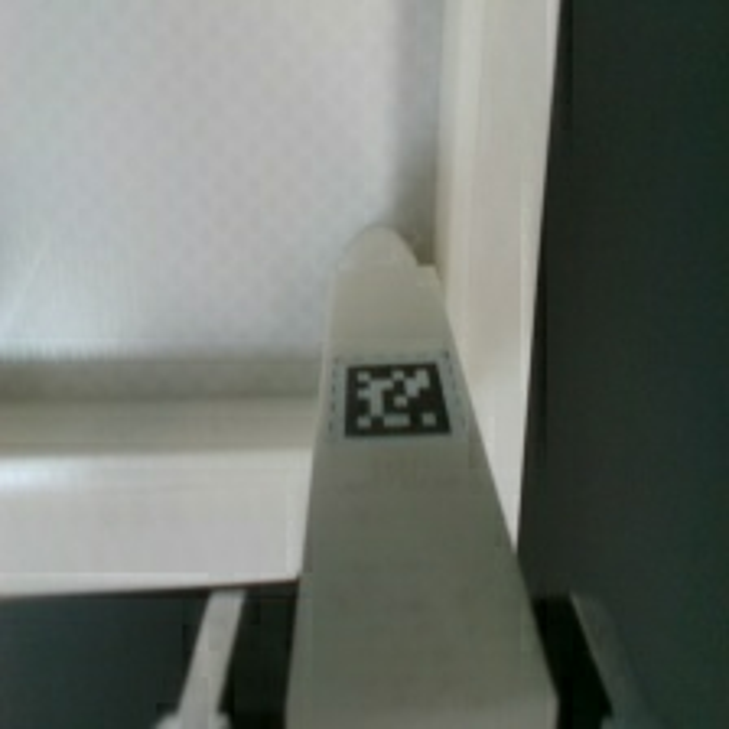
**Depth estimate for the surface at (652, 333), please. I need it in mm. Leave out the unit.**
192

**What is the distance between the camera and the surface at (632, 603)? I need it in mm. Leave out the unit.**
215

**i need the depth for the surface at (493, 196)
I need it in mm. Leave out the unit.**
152

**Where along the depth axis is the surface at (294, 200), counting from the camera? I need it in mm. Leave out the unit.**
174

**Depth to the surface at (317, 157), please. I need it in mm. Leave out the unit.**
172

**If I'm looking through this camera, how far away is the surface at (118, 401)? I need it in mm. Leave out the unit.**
186

